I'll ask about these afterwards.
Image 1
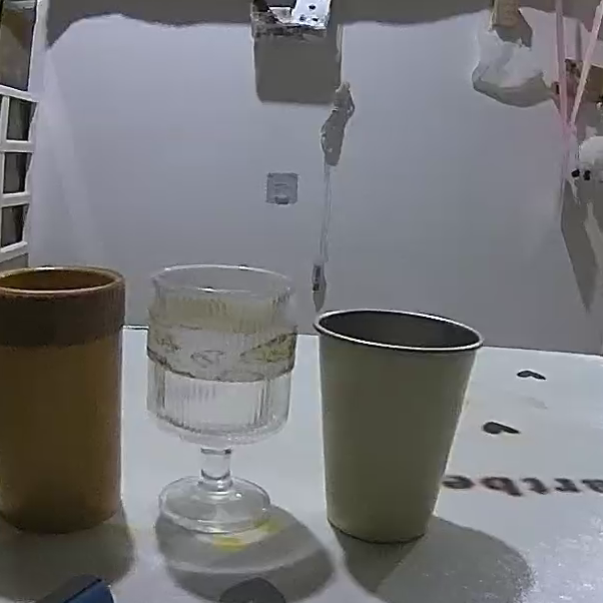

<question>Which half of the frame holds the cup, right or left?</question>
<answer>right</answer>
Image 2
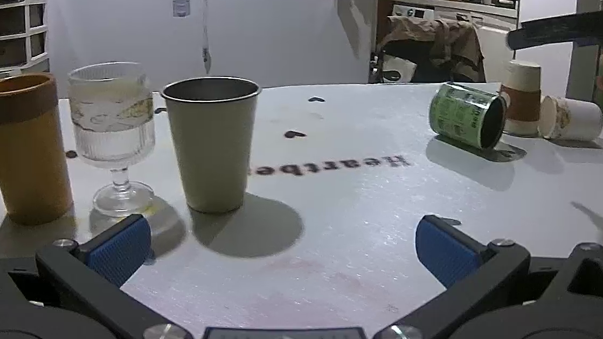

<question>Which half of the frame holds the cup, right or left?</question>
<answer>left</answer>
